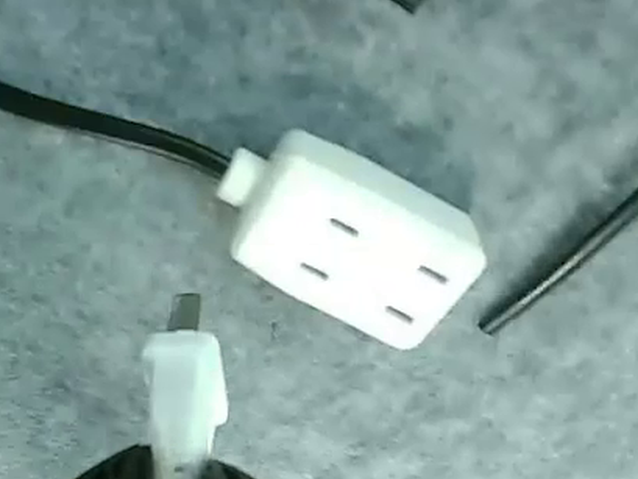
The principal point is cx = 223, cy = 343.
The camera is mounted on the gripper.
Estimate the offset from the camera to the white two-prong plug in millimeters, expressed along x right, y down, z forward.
(-7, 8, 131)
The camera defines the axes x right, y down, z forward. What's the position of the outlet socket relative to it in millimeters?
(27, -18, 146)
